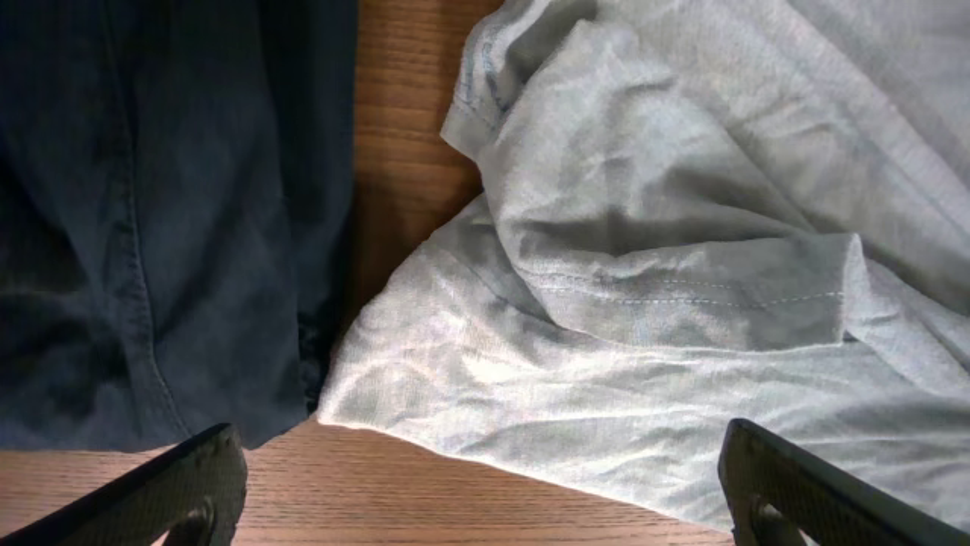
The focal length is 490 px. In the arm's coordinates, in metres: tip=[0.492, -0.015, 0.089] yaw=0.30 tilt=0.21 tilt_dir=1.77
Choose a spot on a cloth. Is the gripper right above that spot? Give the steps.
Cloth: at (699, 267)
Where the gripper would land: (479, 329)
Error right in the image ≈ 0.070 m
Error up in the image ≈ 0.019 m
Image right, in the arm's axes = (cos(yaw), sin(yaw)) = (cos(0.30), sin(0.30)) = (0.955, 0.296)
Image up, in the arm's axes = (-sin(yaw), cos(yaw)) = (-0.296, 0.955)
Move = error right × image right + error up × image up = 0.070 × (0.955, 0.296) + 0.019 × (-0.296, 0.955) = (0.061, 0.039) m
New position = tip + move = (0.492, -0.015) + (0.061, 0.039) = (0.553, 0.024) m
Length of the move = √(0.061² + 0.039²) = 0.072 m
Lined up (within 0.02 m)? 0.072 ≥ 0.02, so no
